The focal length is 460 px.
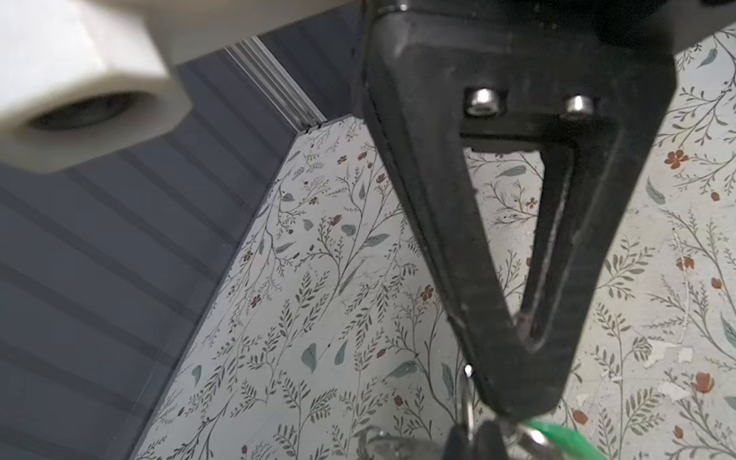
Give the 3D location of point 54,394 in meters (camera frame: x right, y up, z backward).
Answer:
(-0.303, -0.151, -0.569)

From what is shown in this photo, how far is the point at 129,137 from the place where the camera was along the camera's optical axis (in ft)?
0.36

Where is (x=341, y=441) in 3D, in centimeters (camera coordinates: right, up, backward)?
(-1.6, -16.0, -41.0)

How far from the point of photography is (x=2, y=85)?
0.268ft

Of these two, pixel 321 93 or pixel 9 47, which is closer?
pixel 9 47

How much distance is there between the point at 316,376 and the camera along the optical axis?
47.2cm

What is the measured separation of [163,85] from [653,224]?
1.158ft

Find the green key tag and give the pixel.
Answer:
(572, 454)

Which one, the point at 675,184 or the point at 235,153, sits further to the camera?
the point at 235,153

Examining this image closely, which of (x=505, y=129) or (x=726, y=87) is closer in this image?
(x=505, y=129)

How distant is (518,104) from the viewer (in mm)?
87

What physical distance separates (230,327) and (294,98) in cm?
40.7

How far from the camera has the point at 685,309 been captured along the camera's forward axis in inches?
11.15

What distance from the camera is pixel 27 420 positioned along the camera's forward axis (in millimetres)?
552

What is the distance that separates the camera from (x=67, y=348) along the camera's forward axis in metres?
0.58

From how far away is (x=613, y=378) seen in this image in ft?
0.96

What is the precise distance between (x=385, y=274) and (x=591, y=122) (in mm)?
403

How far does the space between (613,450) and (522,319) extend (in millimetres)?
229
